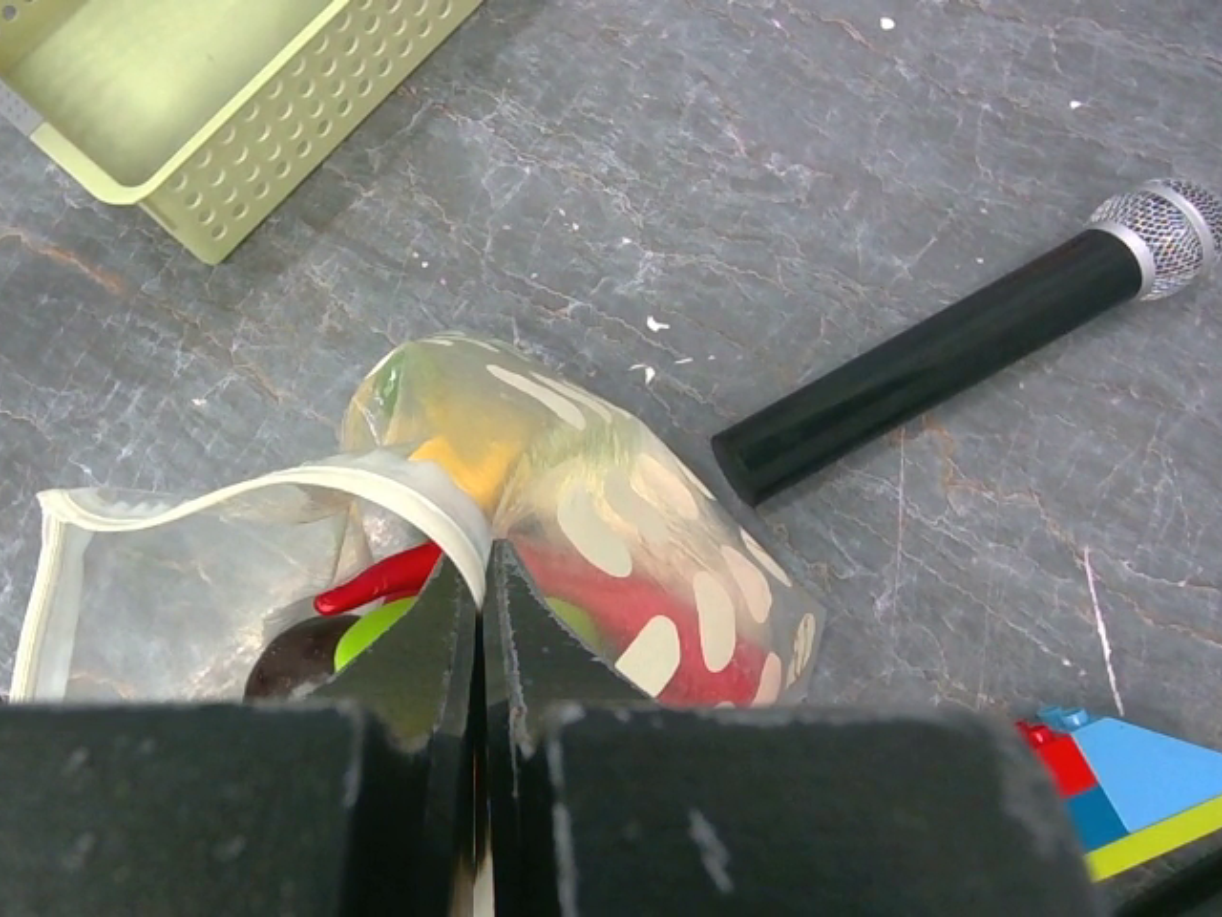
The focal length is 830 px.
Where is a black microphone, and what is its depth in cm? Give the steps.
Position in the image: (1150, 243)
Endpoints: (719, 462), (1220, 205)
Span in the image = √((1220 - 719)² + (462 - 205)²) = 563 px
Physical span ≈ 22.5 cm
Distance = focal length · physical span / span in the image = 830 · 22.5 / 563 = 33.2 cm
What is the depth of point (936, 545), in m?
0.359
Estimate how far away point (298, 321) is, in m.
0.414
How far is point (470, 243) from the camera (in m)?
0.414
